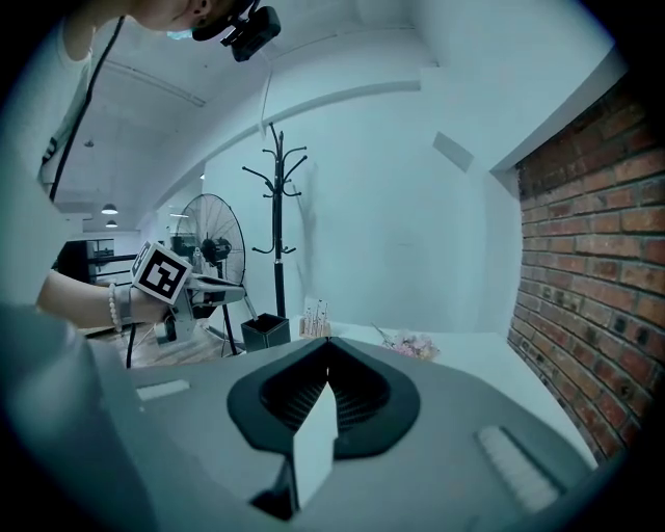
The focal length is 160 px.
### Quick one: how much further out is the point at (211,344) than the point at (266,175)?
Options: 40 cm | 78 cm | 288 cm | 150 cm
40 cm

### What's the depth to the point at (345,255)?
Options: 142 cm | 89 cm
89 cm

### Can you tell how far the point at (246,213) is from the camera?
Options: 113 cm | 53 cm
113 cm

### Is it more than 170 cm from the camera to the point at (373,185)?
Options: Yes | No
No

